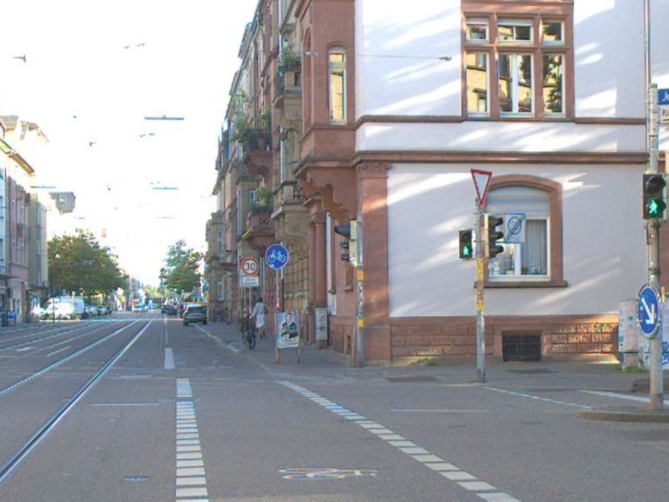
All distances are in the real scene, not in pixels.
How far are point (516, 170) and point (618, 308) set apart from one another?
4.09 meters

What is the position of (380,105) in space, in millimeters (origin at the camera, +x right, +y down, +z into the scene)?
(1121, -3307, 33130)

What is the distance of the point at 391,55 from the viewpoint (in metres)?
33.2

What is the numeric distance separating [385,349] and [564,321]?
445cm

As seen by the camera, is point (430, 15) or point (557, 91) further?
point (557, 91)

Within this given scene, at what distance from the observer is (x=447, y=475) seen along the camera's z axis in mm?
12041

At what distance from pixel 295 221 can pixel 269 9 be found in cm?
2129

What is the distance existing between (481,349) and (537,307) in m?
1.71

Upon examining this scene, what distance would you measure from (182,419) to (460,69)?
55.8ft

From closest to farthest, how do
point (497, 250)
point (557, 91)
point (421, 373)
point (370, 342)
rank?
point (497, 250) < point (421, 373) < point (370, 342) < point (557, 91)

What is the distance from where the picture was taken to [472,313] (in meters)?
33.2

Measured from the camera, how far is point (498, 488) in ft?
36.5

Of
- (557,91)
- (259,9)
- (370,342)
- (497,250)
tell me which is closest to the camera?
(497,250)

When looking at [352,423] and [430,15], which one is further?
[430,15]

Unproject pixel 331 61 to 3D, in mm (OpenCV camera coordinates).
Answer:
(-48, -4550, 35001)

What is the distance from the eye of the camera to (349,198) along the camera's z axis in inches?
1361

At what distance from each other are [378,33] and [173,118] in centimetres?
2629

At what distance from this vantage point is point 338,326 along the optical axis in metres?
37.7

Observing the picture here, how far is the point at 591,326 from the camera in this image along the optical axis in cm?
3342

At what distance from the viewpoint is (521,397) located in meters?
22.9

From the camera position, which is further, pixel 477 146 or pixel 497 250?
pixel 477 146

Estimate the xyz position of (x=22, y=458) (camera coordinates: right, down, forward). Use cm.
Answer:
(-326, 207, 1458)

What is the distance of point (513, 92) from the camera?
111 feet
